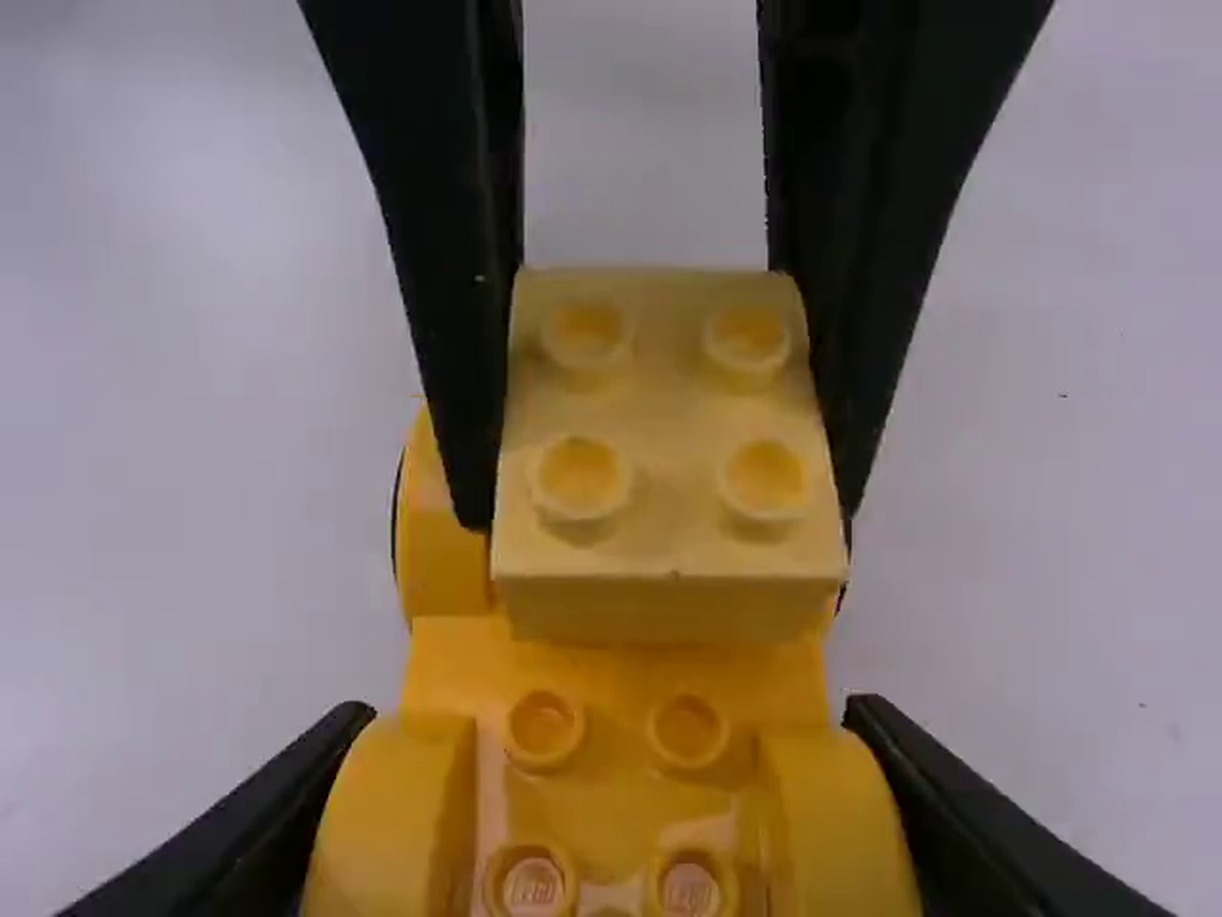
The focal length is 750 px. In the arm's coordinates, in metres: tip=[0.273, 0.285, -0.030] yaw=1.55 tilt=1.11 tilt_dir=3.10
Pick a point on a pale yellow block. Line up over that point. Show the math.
Pale yellow block: at (669, 440)
Where the gripper would land: (618, 742)
Gap right in the picture ≈ 0.004 m
Gap up in the picture ≈ 0.017 m
Picture right, in the arm's axes = (cos(yaw), sin(yaw)) = (cos(1.55), sin(1.55)) = (0.021, 1.000)
Picture up, in the arm's axes = (-sin(yaw), cos(yaw)) = (-1.000, 0.021)
Move = gap right × picture right + gap up × picture up = 0.004 × (0.021, 1.000) + 0.017 × (-1.000, 0.021) = (-0.017, 0.004) m
Target = tip + move = (0.273, 0.285) + (-0.017, 0.004) = (0.256, 0.289) m
Distance to move = √((-0.017)² + 0.004²) = 0.017 m
Already lined up (within 0.02 m)? 0.017 < 0.02, so yes
